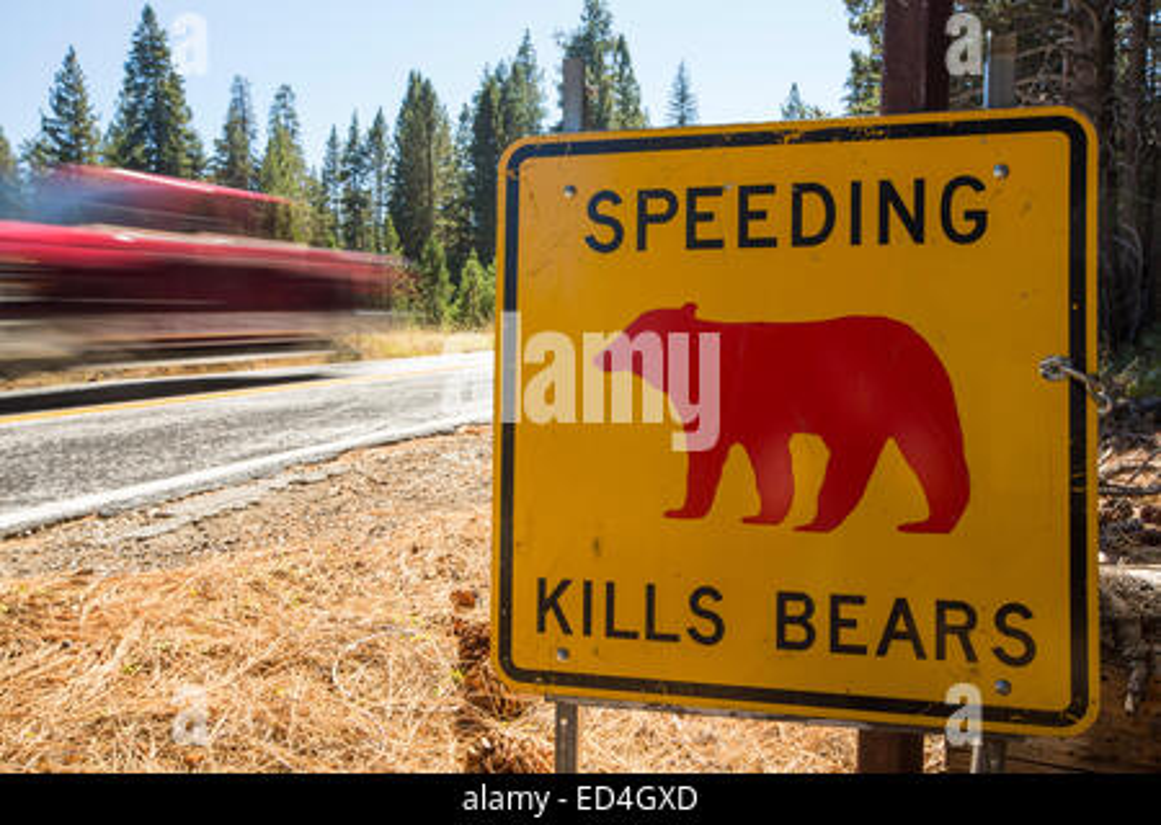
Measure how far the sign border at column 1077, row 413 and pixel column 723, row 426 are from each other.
Best guess: 52cm.
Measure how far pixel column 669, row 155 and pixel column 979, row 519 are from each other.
Best guess: 74cm.
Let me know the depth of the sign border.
I'd estimate 142cm.
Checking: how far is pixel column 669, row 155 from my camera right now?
155cm or so.
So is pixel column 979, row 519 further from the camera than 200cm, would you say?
no
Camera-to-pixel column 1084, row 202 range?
Approximately 145cm.
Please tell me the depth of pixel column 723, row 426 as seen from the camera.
About 150cm.
